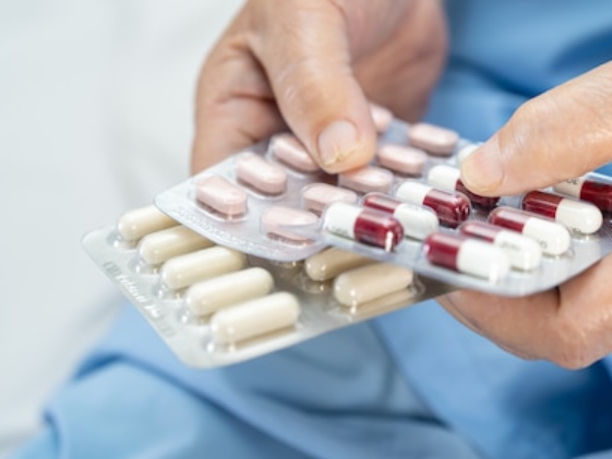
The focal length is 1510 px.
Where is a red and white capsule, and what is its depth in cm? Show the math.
Pixel: (533, 228)
Opposite edges: (492, 210), (570, 245)
Size in pixels = √((570 - 492)² + (245 - 210)²) = 85 px
Actual size ≈ 1.7 cm
Distance = focal length × actual size / size in pixels = 1510 × 1.7 / 85 = 30.2 cm
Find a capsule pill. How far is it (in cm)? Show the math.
Pixel: (255, 318)
Opposite edges: (210, 330), (299, 305)
Size in pixels = √((299 - 210)² + (330 - 305)²) = 92 px
Actual size ≈ 1.8 cm
Distance = focal length × actual size / size in pixels = 1510 × 1.8 / 92 = 29.5 cm
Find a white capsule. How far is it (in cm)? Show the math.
Pixel: (227, 290)
Opposite edges: (186, 303), (272, 276)
Size in pixels = √((272 - 186)² + (303 - 276)²) = 90 px
Actual size ≈ 1.8 cm
Distance = focal length × actual size / size in pixels = 1510 × 1.8 / 90 = 30.2 cm
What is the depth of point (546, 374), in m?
0.364
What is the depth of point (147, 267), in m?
0.319
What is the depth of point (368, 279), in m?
0.301
